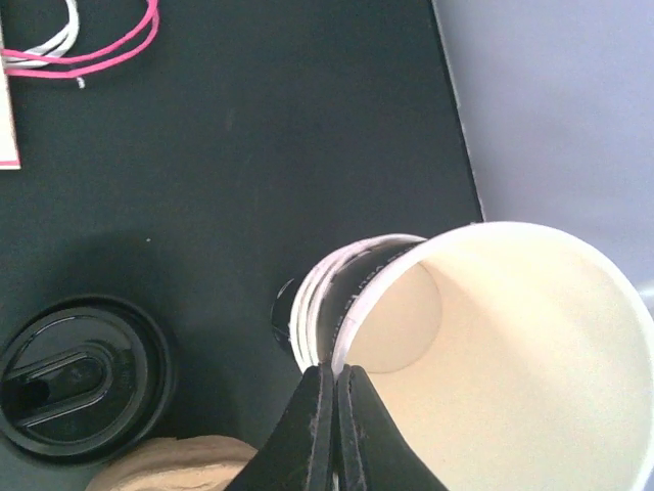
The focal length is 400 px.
Tell me the distance between the camera and point <348, 409>. Spell it out.

seven centimetres

From the camera's point of view, is point <253, 333> or point <575, 344> farther away?

point <253, 333>

Tell me which of point <119, 270> and point <77, 301> is more distant from the lens.

point <119, 270>

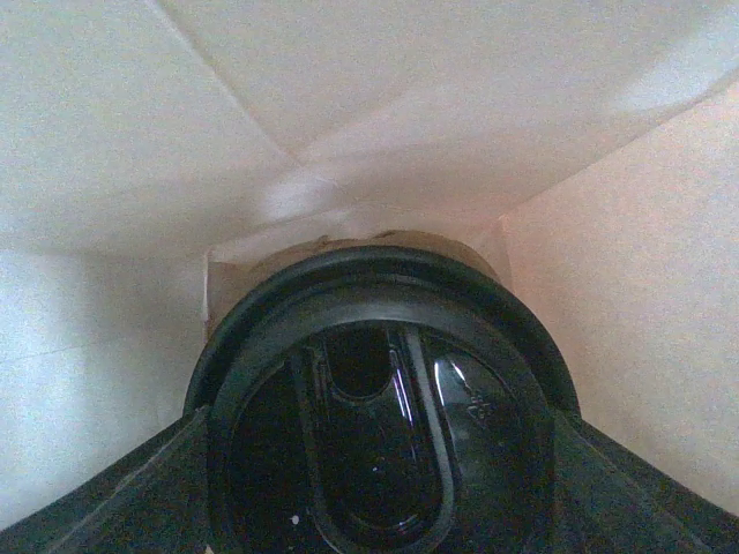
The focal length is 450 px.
Tell me the distance between the camera and point <425, 402>. Spell it out.

nine centimetres

From the camera's point of view, is point <591, 447> or point <204, 389> farther away?

point <204, 389>

